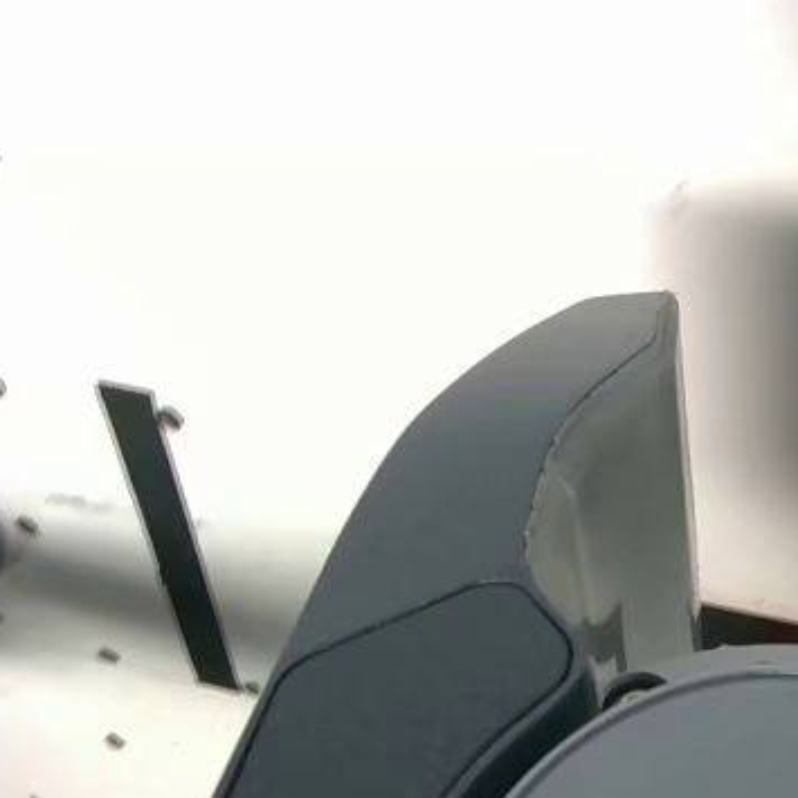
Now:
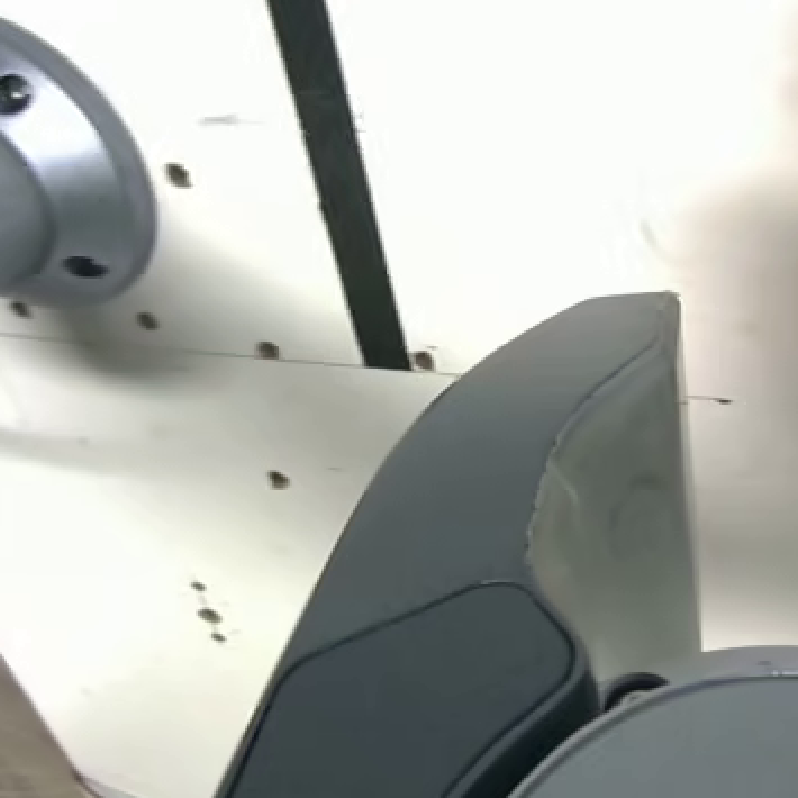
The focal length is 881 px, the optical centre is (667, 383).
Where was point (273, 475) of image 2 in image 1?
[111, 738]
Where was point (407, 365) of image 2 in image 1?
[237, 687]
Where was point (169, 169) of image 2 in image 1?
[19, 522]
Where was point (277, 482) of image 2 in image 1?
[115, 744]
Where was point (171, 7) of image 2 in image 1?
[24, 421]
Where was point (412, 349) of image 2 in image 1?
[241, 679]
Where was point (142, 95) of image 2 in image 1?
out of view
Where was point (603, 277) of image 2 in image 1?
hidden
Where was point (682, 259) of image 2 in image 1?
hidden
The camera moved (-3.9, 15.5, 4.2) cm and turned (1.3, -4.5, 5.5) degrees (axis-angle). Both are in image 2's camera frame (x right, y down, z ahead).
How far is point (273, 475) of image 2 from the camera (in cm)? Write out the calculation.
Match in image 1: (111, 738)
Lens distortion: small
Without the rotation = (111, 738) rotated by (-1.3, 4.5, -5.5) degrees = (234, 792)
Disparity in y = 792 - 475 = 317 px
Pixels from centre = 792 - 383 = 409 px
Depth = (focal length × move down - pixels from centre × move ahead) / disparity = (881 × 15.5 - 409 × 4.2) / 317 = (13655.5 - 1717.8) / 317 = 11937.7 / 317 = 37.7 cm
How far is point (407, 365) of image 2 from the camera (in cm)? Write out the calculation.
Match in image 1: (237, 687)
Lens distortion: small
Without the rotation = (237, 687) rotated by (-1.3, 4.5, -5.5) degrees = (347, 735)
Disparity in y = 735 - 365 = 370 px
Pixels from centre = 735 - 383 = 352 px
Depth = (focal length × move down - pixels from centre × move ahead) / disparity = (881 × 15.5 - 352 × 4.2) / 370 = (13655.5 - 1478.4) / 370 = 12177.1 / 370 = 32.9 cm
